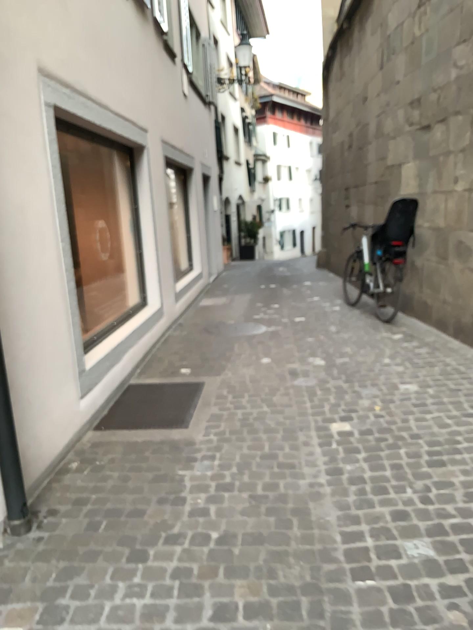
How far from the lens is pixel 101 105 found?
13.8 ft

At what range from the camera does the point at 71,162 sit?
3.84 metres

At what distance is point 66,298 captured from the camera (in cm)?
327

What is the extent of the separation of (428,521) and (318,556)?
53 cm

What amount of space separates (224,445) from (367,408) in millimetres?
1021

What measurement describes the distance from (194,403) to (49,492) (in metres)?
1.35

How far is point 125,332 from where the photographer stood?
15.7ft

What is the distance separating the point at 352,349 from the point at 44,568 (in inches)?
134

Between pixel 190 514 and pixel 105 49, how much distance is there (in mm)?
3742

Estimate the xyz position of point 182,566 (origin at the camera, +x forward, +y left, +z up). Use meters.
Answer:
(2.13, 0.22, -1.02)

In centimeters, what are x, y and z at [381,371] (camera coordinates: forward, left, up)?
(425, -115, -47)

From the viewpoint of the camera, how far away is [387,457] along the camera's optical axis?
2865mm

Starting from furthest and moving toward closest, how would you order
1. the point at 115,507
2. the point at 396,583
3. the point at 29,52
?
the point at 29,52
the point at 115,507
the point at 396,583

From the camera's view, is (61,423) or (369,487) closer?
(369,487)

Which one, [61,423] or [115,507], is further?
[61,423]

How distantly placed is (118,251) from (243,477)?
277cm

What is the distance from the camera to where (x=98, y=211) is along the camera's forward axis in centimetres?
441

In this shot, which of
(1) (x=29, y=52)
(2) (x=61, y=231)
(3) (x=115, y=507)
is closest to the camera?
(3) (x=115, y=507)

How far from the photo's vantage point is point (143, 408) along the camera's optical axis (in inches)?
152

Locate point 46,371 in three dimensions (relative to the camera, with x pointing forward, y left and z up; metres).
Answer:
(2.91, 1.05, -0.32)

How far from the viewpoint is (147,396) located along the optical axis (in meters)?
4.10

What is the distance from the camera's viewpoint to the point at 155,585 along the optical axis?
79.9 inches
